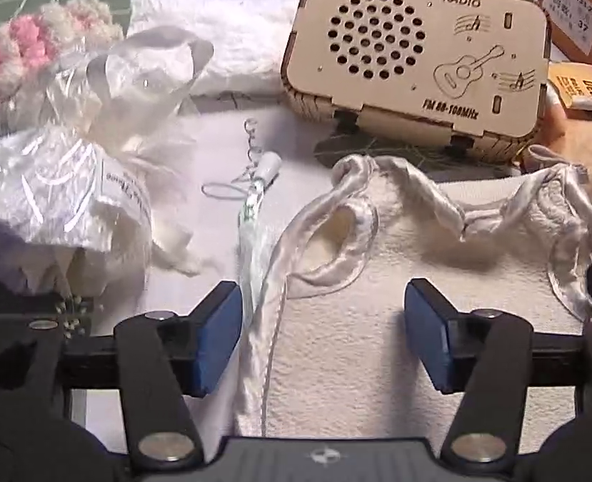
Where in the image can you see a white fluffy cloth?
(216, 31)

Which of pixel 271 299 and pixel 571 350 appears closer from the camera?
pixel 571 350

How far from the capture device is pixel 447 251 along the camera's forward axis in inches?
7.10

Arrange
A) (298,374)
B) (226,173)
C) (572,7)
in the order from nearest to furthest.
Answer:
(298,374)
(226,173)
(572,7)

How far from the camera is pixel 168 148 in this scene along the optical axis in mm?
224

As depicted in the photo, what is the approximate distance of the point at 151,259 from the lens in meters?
0.194

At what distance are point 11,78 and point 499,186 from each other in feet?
0.697

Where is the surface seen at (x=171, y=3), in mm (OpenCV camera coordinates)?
(-71, -129, 269)

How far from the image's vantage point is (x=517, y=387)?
0.076 metres

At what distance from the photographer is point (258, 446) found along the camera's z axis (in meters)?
0.065

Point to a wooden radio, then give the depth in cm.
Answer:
(415,59), 21.2 cm

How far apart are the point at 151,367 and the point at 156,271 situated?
0.109m

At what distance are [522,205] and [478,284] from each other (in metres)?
0.031

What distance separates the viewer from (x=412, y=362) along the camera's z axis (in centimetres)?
15.7

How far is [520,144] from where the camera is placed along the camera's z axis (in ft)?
0.675

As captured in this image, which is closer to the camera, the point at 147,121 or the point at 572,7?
the point at 147,121

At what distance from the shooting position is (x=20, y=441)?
0.198ft

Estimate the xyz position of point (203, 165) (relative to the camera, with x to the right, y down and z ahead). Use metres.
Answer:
(-0.041, -0.033, 0.231)

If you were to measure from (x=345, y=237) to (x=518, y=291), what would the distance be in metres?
0.063
